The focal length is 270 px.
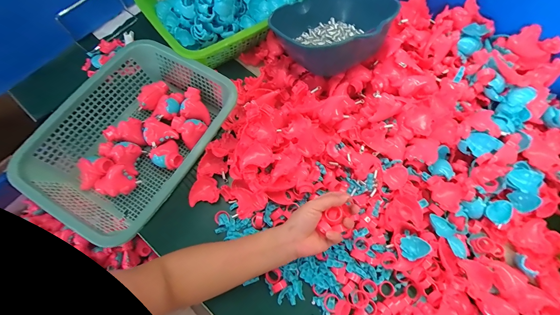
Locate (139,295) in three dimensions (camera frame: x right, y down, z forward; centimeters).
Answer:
(-19.8, 19.5, 38.4)

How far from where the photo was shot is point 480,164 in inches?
18.33

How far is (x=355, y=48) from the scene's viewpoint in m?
0.521

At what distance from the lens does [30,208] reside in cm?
92.1

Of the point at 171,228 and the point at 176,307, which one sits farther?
the point at 171,228

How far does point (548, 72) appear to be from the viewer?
49.1cm

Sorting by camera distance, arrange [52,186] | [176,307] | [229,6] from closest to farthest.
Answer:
[176,307] < [52,186] < [229,6]

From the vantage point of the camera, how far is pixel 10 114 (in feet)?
2.883

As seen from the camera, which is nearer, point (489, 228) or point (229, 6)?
point (489, 228)

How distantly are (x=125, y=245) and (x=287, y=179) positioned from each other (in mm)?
656

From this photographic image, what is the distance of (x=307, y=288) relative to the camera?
46.2cm

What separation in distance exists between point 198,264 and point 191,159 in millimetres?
170

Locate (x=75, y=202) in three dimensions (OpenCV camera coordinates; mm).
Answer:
(-356, 78, 480)

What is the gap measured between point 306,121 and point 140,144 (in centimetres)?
33.4

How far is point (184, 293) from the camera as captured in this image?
403 mm

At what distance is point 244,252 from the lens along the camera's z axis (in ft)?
1.340

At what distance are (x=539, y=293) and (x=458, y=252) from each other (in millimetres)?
142

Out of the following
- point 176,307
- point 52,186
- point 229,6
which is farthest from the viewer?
point 229,6

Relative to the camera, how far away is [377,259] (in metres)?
0.459

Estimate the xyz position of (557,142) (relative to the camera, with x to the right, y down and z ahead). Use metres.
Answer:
(0.501, -0.026, 0.495)

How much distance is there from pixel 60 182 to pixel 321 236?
1.588ft

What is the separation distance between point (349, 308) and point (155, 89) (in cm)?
54.0

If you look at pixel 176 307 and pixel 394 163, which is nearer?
pixel 176 307
